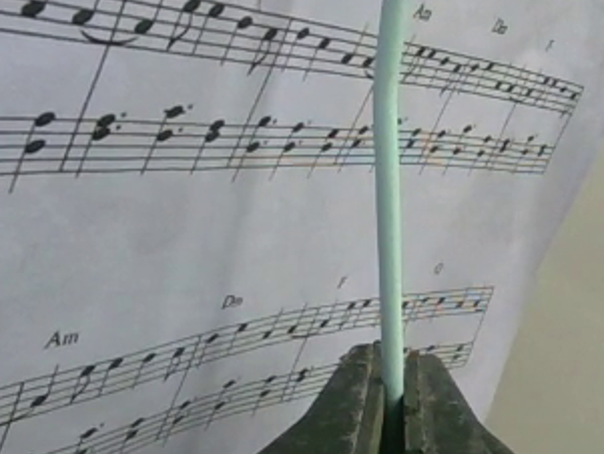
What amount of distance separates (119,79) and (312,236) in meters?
0.046

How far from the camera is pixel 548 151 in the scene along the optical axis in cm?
17.7

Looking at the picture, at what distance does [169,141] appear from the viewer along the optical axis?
0.315 feet

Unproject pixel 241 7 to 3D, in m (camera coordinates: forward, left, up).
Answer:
(0.093, 0.006, 0.023)

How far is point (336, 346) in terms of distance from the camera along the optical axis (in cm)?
15.6

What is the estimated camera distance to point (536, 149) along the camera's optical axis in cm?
17.2

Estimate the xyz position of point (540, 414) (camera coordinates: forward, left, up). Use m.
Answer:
(0.651, -0.186, -0.146)

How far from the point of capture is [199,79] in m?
0.094

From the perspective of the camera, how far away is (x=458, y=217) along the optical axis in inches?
6.37

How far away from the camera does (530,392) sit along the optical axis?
656mm

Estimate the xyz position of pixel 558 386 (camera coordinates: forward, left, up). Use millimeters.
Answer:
(639, -197, -122)

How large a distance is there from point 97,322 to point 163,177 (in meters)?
0.019

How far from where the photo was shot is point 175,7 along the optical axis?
0.285 ft

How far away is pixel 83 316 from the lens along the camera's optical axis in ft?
0.330
